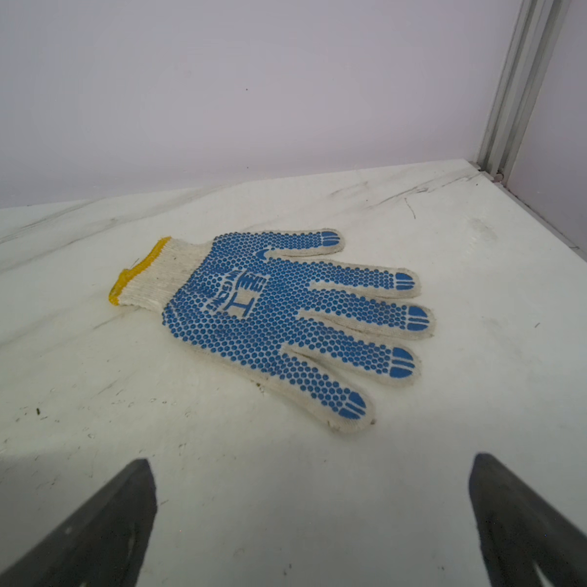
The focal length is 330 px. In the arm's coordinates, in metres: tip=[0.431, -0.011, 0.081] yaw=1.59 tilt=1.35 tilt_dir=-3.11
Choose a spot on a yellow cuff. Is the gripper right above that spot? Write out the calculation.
Yellow cuff: pixel (138, 269)
Going straight down, the gripper lands at: (312, 548)
Error right in the picture ≈ -0.133 m
Error up in the picture ≈ 0.161 m
Picture right, in the arm's axes = (cos(yaw), sin(yaw)) = (cos(1.59), sin(1.59)) = (-0.019, 1.000)
Picture up, in the arm's axes = (-sin(yaw), cos(yaw)) = (-1.000, -0.019)
Move = error right × picture right + error up × picture up = -0.133 × (-0.019, 1.000) + 0.161 × (-1.000, -0.019) = (-0.158, -0.136) m
Target = tip + move = (0.431, -0.011) + (-0.158, -0.136) = (0.273, -0.147) m
Length of the move = √((-0.158)² + (-0.136)²) = 0.208 m
Lined up (within 0.02 m)? 0.208 ≥ 0.02, so no
